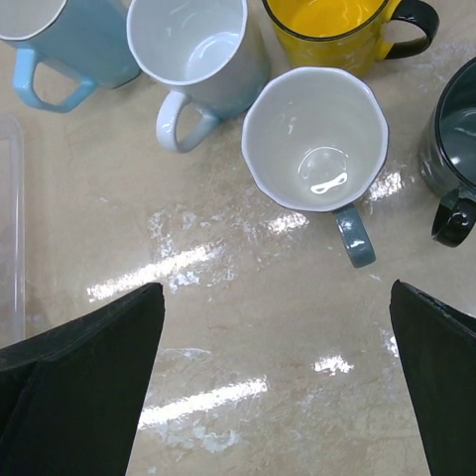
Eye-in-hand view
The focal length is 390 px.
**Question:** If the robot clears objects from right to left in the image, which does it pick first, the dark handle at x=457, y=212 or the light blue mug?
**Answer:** the dark handle

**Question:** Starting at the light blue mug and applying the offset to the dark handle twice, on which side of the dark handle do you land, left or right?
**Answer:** right

